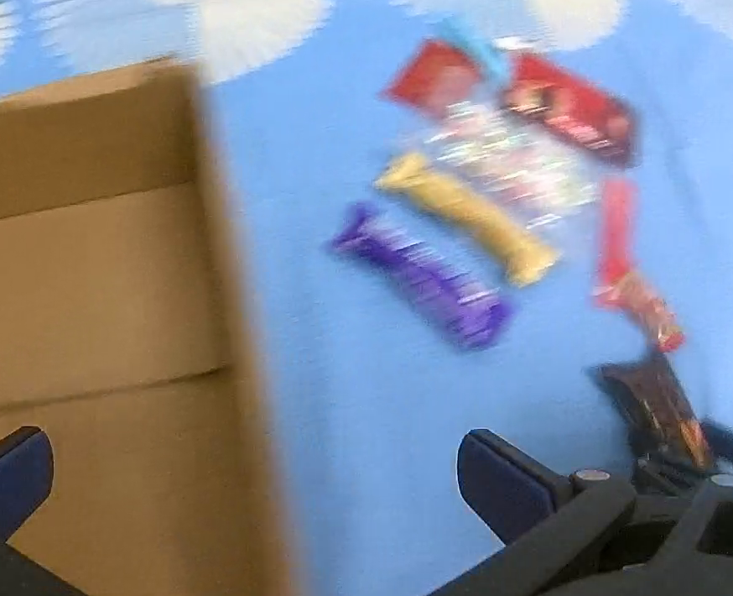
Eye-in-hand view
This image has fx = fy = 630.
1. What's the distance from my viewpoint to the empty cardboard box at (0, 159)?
It's roughly 0.313 meters from the lens.
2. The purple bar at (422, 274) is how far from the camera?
0.391 meters from the camera.
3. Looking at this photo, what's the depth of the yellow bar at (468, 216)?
Depth: 0.403 meters.
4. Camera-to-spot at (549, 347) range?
Its depth is about 0.387 meters.
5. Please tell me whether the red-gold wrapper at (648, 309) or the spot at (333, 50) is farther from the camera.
The spot at (333, 50) is more distant.
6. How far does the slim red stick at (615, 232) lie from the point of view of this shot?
That's 0.420 meters.
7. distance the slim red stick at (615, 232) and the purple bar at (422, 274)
0.150 meters
